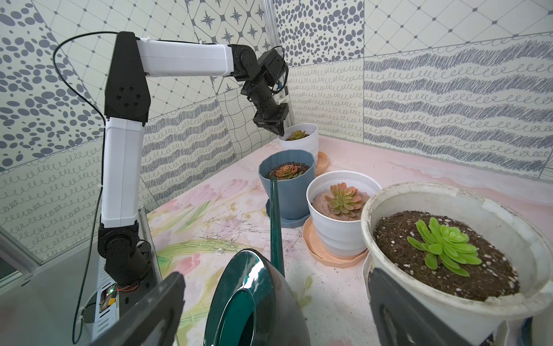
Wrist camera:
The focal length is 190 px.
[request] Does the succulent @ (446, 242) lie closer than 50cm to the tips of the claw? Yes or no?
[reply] yes
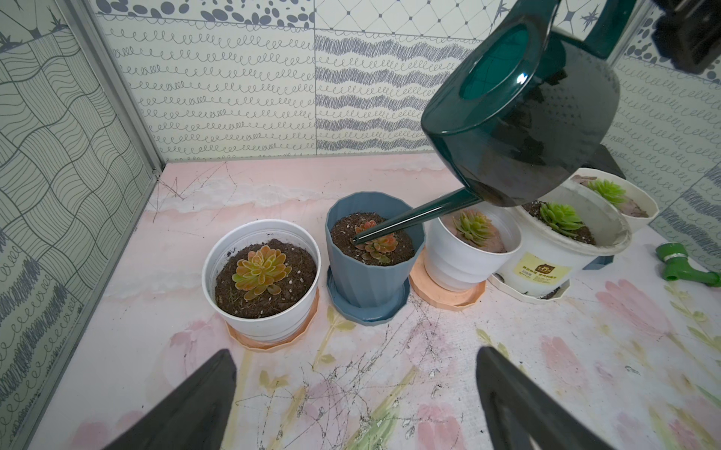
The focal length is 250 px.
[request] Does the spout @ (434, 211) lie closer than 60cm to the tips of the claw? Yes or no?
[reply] yes
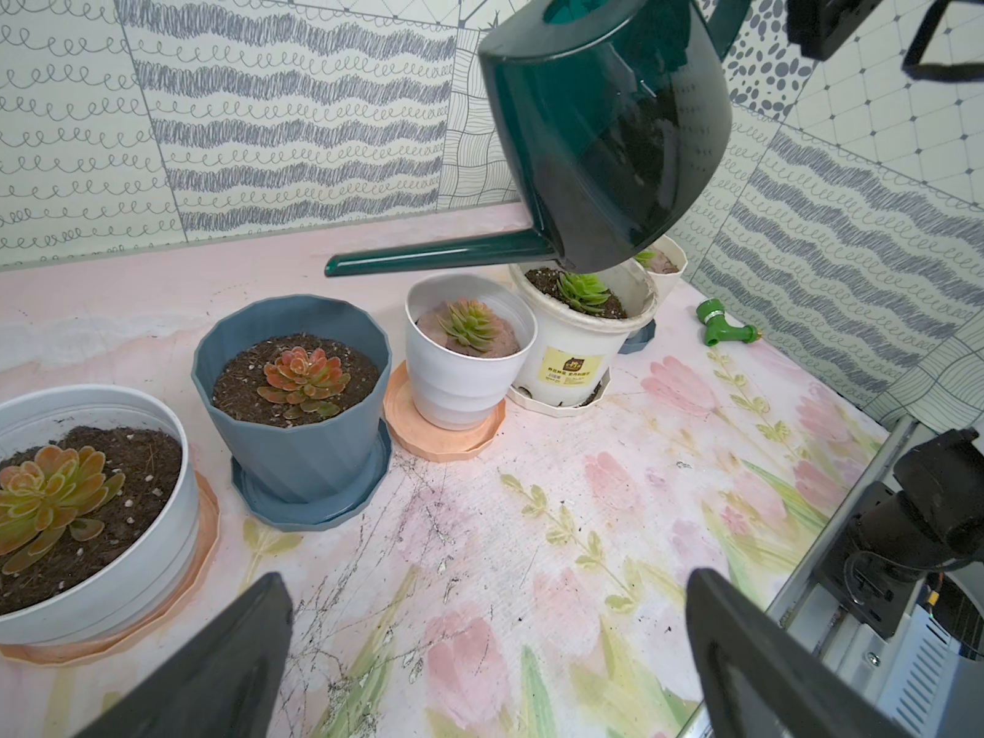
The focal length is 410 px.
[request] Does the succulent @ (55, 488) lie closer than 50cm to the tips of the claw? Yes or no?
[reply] yes
